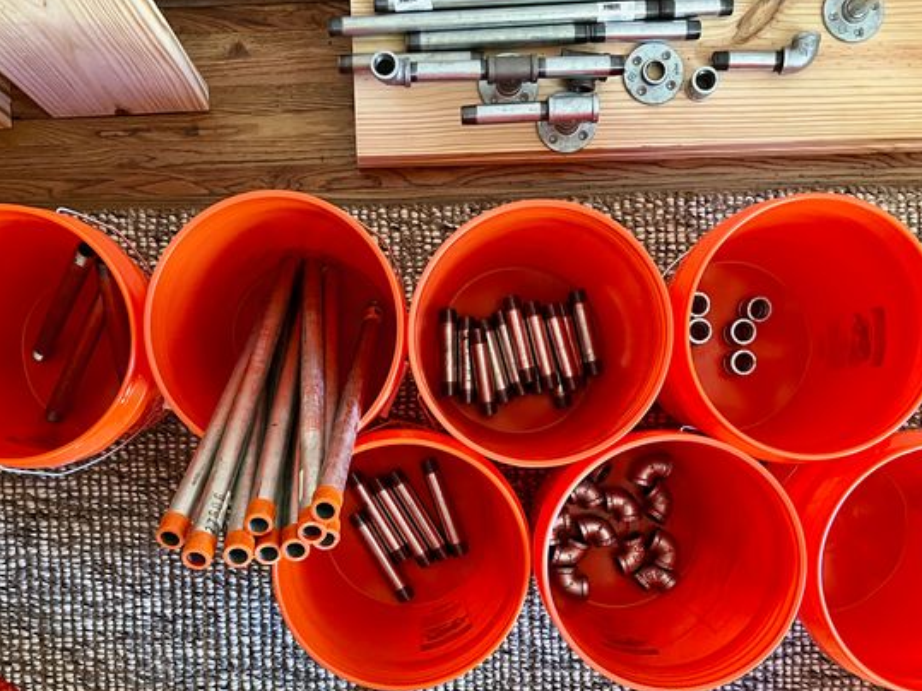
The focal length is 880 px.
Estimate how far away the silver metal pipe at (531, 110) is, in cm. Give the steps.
Edges: (459, 113), (599, 106)
Physical span ≈ 20.1 cm
Apparent span = sqrt((599 - 459)^2 + (113 - 106)^2) = 140 px
Distance = focal length * physical span / apparent span = 880 * 20.1 / 140 = 126.3 cm
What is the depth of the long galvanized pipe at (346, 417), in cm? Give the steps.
Edges: (372, 306), (322, 523)
Physical span ≈ 25.2 cm
Apparent span = sqrt((372 - 322)^2 + (523 - 306)^2) = 223 px
Distance = focal length * physical span / apparent span = 880 * 25.2 / 223 = 99.4 cm
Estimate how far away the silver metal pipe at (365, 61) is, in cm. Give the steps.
Edges: (336, 67), (478, 53)
Physical span ≈ 21.1 cm
Apparent span = sqrt((478 - 336)^2 + (67 - 53)^2) = 143 px
Distance = focal length * physical span / apparent span = 880 * 21.1 / 143 = 129.8 cm
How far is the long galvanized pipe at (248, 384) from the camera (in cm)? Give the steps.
Edges: (287, 270), (202, 531)
Physical span ≈ 33.0 cm
Apparent span = sqrt((287 - 202)^2 + (531 - 270)^2) = 274 px
Distance = focal length * physical span / apparent span = 880 * 33.0 / 274 = 106.0 cm
